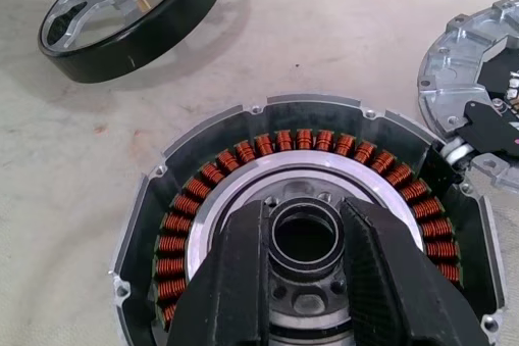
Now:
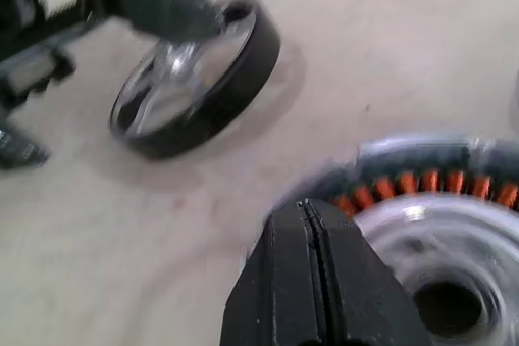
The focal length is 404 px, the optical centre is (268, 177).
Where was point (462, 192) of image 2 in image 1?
[348, 154]
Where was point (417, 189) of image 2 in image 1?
[312, 147]
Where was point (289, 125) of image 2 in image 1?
[220, 68]
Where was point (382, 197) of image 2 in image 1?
[281, 149]
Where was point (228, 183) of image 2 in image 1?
[152, 115]
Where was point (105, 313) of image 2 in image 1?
[12, 222]
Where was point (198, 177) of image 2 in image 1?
[123, 105]
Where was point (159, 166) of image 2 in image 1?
[86, 89]
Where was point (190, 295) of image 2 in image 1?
[97, 214]
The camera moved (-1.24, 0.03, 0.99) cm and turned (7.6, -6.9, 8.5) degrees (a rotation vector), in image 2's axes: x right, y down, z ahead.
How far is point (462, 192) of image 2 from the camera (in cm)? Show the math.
Match in image 1: (348, 154)
Lens distortion: small
With the camera's turn undone = (348, 154) rotated by (-7.6, 6.9, -8.5) degrees = (399, 192)
Disparity in x = 399 - 462 = -63 px
Pixels from centre = 399 - 268 = 131 px
Depth = (focal length * move right - pixels from centre * move ahead) / disparity = (404 * (-1.24) - 131 * 0.99) / (-63) = (-500.96 - 129.69) / (-63) = -630.65 / (-63) = 10.0 cm
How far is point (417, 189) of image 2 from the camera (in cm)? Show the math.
Match in image 1: (312, 147)
Lens distortion: small
With the camera's turn undone = (312, 147) rotated by (-7.6, 6.9, -8.5) degrees = (361, 191)
Disparity in x = 361 - 417 = -56 px
Pixels from centre = 361 - 268 = 93 px
Depth = (focal length * move right - pixels from centre * move ahead) / disparity = (404 * (-1.24) - 93 * 0.99) / (-56) = (-500.96 - 92.07) / (-56) = -593.03 / (-56) = 10.6 cm
